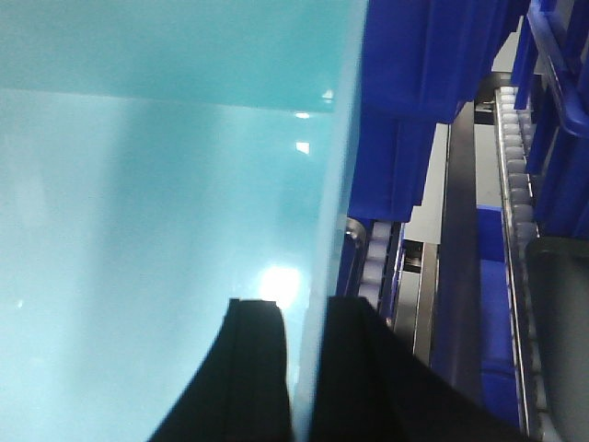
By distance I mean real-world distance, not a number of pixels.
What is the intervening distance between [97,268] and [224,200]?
67mm

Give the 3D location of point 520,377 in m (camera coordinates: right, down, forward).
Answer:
(0.219, 0.166, 0.445)

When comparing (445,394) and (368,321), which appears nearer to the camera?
(445,394)

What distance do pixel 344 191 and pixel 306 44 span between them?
0.108 meters

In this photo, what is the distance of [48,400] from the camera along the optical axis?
0.200 m

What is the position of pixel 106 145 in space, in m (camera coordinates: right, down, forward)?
(-0.093, -0.030, 0.228)

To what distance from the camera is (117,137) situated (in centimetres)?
22.9

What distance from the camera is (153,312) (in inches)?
8.12

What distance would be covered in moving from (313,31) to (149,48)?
7.9cm

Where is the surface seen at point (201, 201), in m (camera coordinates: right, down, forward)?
(-0.044, -0.002, 0.214)

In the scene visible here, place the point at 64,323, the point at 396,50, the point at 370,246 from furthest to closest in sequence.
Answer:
1. the point at 370,246
2. the point at 396,50
3. the point at 64,323

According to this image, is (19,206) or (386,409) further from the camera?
(19,206)

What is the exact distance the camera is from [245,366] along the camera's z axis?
0.285 ft

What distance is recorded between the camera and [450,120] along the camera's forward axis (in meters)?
0.414

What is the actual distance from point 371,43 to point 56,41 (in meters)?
0.264

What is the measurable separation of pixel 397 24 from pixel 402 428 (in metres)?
0.367

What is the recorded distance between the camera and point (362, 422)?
7.5 cm

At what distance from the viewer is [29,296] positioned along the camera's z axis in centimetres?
21.4

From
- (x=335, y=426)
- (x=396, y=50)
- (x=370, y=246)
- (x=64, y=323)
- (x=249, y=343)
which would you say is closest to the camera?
(x=335, y=426)

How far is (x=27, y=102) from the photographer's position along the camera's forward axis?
0.239m

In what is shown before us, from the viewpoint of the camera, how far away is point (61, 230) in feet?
0.721

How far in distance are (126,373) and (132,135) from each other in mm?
112

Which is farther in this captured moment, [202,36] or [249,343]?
[202,36]
